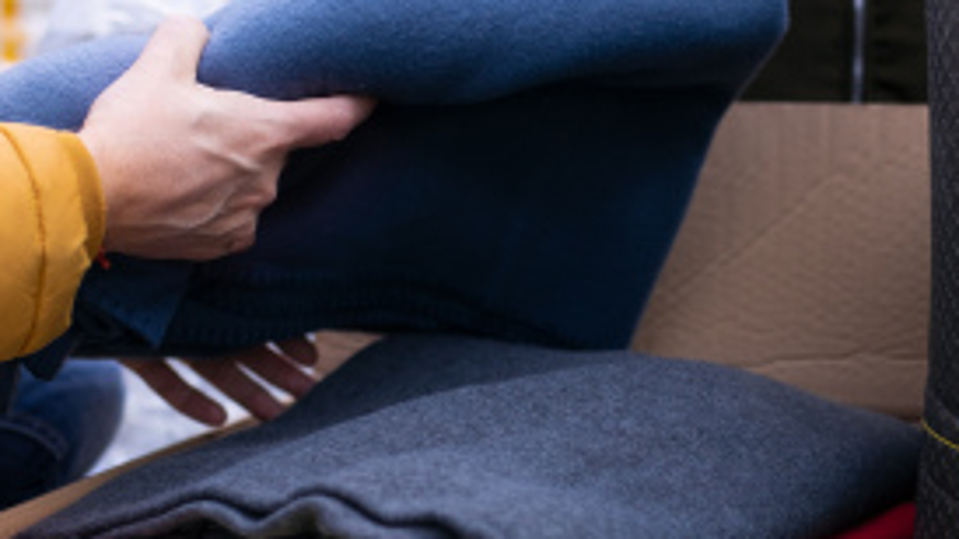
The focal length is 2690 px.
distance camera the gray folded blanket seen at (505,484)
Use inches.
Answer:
Its depth is about 44.0 inches.
